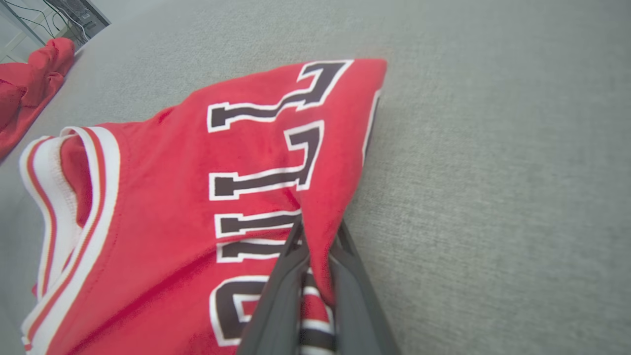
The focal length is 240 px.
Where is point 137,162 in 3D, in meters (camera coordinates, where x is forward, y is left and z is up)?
(0.124, 0.092, 0.007)

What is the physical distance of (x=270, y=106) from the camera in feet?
0.34

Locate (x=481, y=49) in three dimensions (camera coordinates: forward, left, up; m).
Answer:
(0.125, -0.088, 0.067)

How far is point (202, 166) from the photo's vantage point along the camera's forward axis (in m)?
0.11

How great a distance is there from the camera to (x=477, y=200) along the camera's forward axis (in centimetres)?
9.1

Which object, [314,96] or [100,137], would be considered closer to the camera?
[314,96]

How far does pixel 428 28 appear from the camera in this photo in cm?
14.6

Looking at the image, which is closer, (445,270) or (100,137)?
(445,270)

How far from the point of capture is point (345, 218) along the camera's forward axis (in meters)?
0.10

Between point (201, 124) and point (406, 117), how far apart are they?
0.10 m

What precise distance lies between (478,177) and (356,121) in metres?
0.06

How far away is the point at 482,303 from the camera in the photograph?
0.08 meters

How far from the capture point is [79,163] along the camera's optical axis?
0.427 ft

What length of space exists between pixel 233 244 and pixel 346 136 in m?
0.06

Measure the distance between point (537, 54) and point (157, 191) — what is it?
19.4 centimetres

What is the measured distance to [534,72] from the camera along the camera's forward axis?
0.359 ft

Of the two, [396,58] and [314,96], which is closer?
[314,96]
